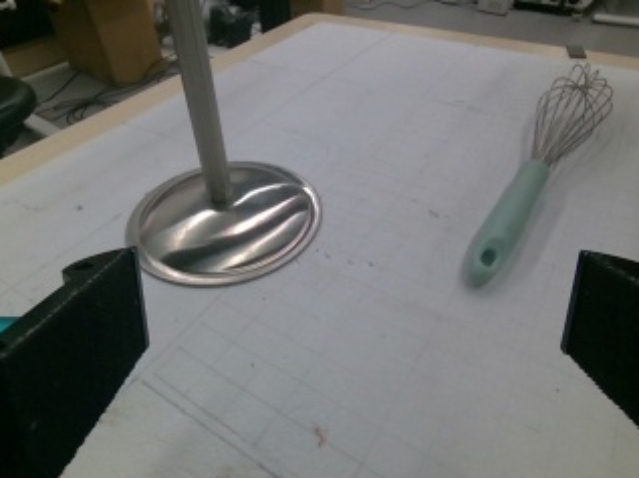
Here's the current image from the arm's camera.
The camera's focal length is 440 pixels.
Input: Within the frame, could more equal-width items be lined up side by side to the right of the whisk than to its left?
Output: no
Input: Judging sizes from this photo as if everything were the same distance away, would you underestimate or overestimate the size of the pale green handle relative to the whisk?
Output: overestimate
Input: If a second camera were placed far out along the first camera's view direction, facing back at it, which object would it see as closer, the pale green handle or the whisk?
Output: the whisk
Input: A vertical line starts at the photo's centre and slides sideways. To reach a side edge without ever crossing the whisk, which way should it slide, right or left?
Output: left
